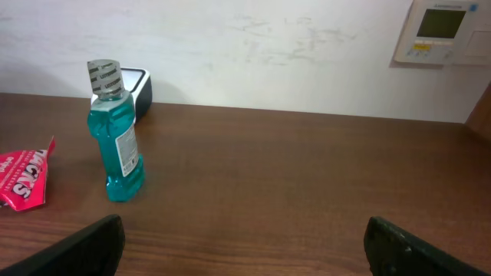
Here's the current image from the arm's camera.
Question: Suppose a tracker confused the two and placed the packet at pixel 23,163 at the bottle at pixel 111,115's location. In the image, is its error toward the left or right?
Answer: Right

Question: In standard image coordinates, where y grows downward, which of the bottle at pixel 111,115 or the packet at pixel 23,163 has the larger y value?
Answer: The packet

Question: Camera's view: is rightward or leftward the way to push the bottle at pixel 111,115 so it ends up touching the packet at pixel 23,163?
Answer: Leftward

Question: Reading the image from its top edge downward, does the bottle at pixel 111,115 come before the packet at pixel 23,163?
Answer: Yes

